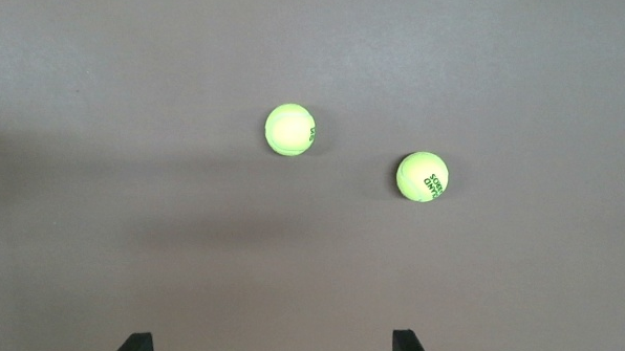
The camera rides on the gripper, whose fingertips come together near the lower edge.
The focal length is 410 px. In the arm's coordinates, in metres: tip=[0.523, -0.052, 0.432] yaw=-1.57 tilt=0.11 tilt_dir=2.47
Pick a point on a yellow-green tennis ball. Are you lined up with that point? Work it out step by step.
Yellow-green tennis ball: at (289, 125)
Going straight down, the gripper lands at: (310, 171)
Offset right in the picture ~ -0.023 m
Offset up in the picture ~ 0.069 m
Picture right, in the arm's axes = (cos(yaw), sin(yaw)) = (cos(-1.57), sin(-1.57)) = (0.001, -1.000)
Picture up, in the arm's axes = (-sin(yaw), cos(yaw)) = (1.000, 0.001)
Move = offset right * picture right + offset up * picture up = -0.023 * (0.001, -1.000) + 0.069 * (1.000, 0.001) = (0.069, 0.023) m
Goal = tip + move = (0.523, -0.052) + (0.069, 0.023) = (0.592, -0.029) m
Length of the move = sqrt(0.069**2 + 0.023**2) = 0.073 m
Lined up (within 0.02 m)? 0.073 >= 0.02, so no
